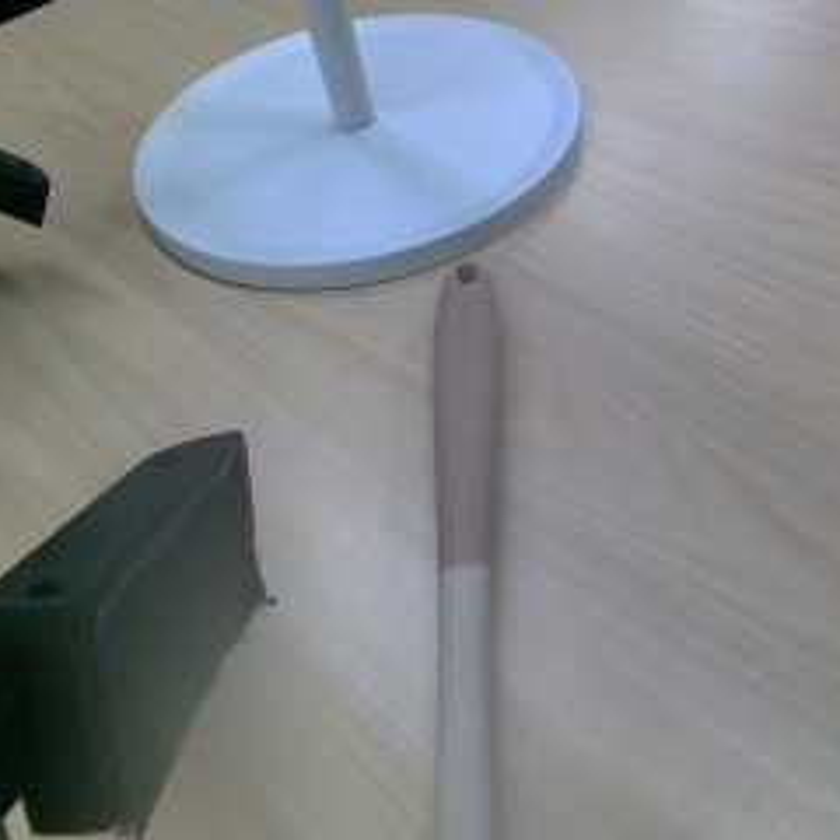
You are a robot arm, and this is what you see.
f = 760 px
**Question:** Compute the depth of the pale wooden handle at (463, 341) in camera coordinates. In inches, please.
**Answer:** 10.3 inches.

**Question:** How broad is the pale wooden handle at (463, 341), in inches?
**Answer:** 0.8 inches.

